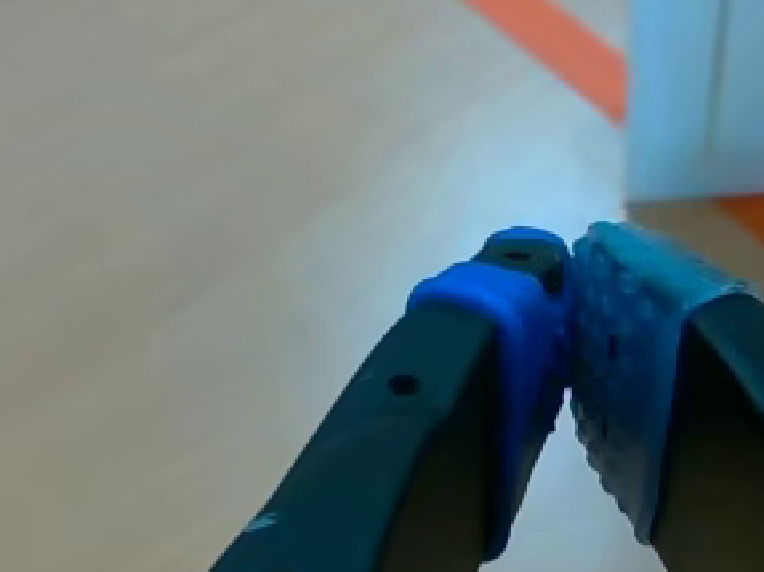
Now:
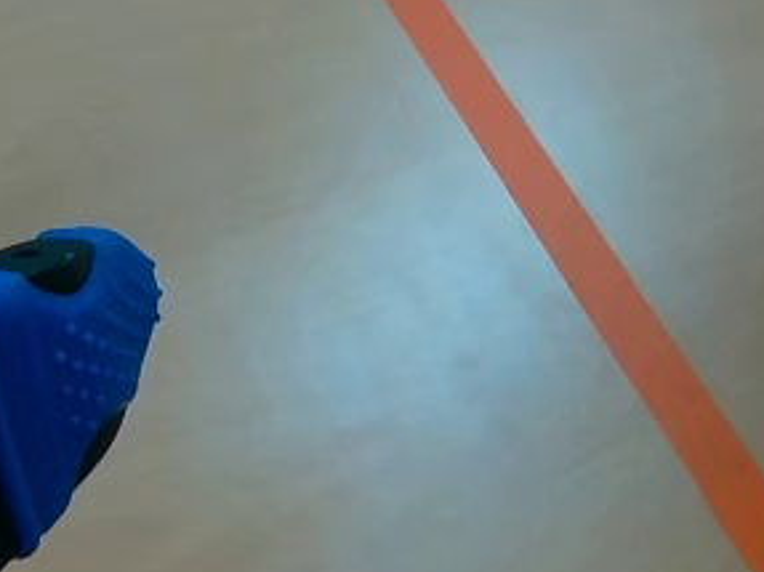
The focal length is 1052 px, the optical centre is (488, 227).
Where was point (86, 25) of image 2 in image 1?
[90, 56]
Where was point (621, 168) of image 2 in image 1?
hidden
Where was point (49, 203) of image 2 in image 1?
[93, 244]
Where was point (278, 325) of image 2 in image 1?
[375, 308]
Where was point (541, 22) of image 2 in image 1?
out of view
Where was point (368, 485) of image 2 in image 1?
hidden
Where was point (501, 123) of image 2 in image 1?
[561, 37]
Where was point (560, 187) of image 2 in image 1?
hidden
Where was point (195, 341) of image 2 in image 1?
[288, 348]
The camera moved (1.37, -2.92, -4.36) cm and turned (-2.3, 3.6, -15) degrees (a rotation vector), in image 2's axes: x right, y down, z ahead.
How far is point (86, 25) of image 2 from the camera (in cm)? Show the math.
Same point in image 1: (90, 56)
Lens distortion: small
With the camera's turn undone = (90, 56) rotated by (2.3, -3.6, 15) degrees = (75, -102)
Parallax in y = -102 − 25 = -127 px
Pixels from centre = -102 − 227 = -329 px
Depth = (focal length × move down − pixels from centre × move ahead) ÷ parallax = (1052 × (-2.92) − (-329) × (-4.36)) ÷ (-127) = (-3071.84 − 1434.44) ÷ (-127) = -4506.28 ÷ (-127) = 35.5 cm
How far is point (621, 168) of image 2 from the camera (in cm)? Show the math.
Same point in image 1: hidden, so can't triangulate
Estimated depth ≈ 35.7 cm
